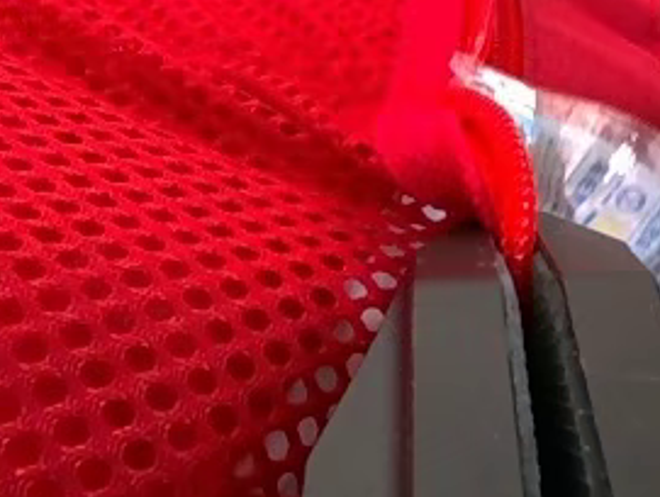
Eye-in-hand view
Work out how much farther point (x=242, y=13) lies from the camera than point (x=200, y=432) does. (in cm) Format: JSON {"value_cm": 6.6}
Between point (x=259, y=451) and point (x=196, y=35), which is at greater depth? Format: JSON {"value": "point (x=196, y=35)"}
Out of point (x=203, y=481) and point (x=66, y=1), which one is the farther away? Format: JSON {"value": "point (x=66, y=1)"}
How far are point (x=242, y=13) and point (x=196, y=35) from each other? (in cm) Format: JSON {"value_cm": 1.0}
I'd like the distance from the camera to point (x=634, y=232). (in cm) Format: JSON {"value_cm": 10.5}
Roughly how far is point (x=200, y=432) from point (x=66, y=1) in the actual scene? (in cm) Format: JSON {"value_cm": 7.1}
